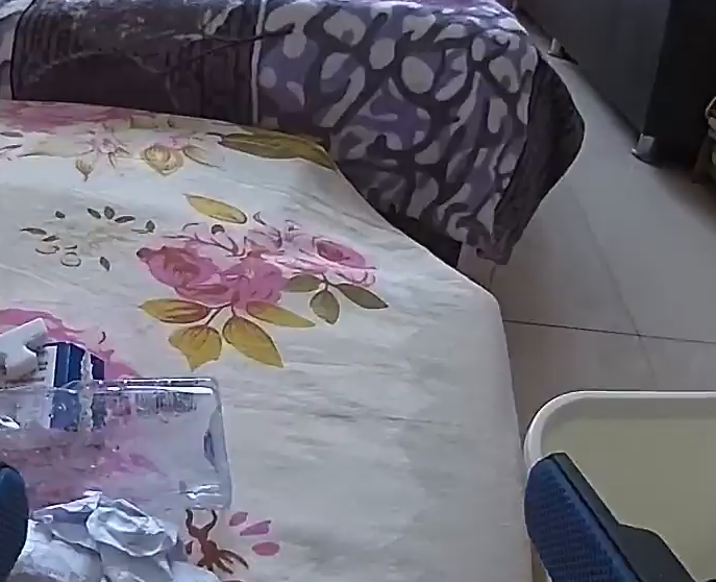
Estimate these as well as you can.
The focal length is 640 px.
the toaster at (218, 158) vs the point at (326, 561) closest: Not visible.
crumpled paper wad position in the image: (114, 573)
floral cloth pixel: (343, 333)
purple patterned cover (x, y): (134, 20)
